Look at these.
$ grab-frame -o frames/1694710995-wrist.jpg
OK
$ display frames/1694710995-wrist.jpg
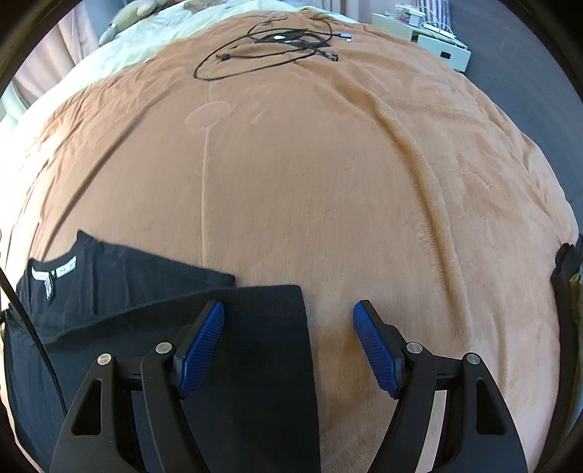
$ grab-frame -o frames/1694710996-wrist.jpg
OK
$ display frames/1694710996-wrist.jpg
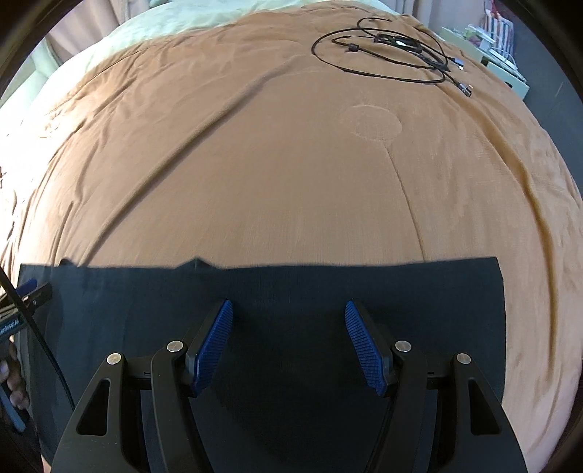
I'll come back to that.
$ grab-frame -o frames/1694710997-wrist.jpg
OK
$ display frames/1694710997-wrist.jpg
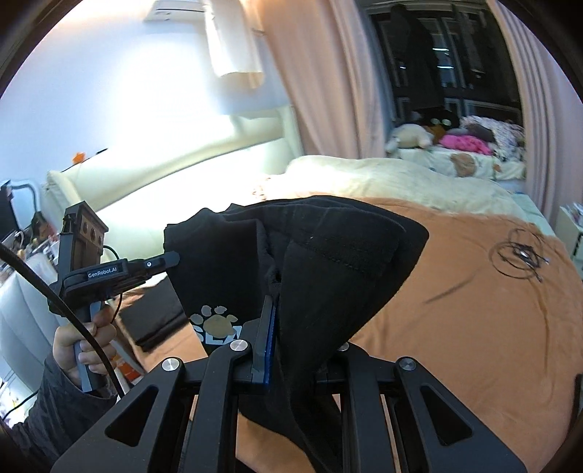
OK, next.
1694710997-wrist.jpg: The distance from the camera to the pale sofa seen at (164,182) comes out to 100.0 cm.
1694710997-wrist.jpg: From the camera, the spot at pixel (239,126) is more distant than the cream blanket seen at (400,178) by 30.3 cm.
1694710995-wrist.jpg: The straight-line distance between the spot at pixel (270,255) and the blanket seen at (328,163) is 8.7 cm.
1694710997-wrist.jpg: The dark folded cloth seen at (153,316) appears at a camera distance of 59.7 cm.
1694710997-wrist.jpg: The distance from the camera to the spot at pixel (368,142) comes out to 144.0 cm.
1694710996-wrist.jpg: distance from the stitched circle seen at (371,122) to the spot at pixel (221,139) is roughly 14.7 cm
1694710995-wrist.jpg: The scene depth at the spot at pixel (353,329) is 12.6 cm.
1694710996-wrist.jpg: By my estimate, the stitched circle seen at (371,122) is 18.9 cm from the camera.
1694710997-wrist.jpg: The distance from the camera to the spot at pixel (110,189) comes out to 79.6 cm.
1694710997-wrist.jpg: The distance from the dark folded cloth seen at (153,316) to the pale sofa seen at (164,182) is 70.0 cm.
